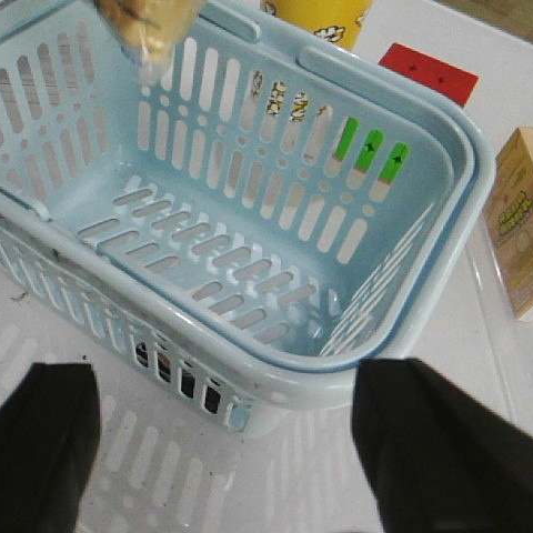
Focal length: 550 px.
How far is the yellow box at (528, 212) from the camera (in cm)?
48.7
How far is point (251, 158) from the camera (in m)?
0.440
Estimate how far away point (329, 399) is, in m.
0.228
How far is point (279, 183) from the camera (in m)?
0.449
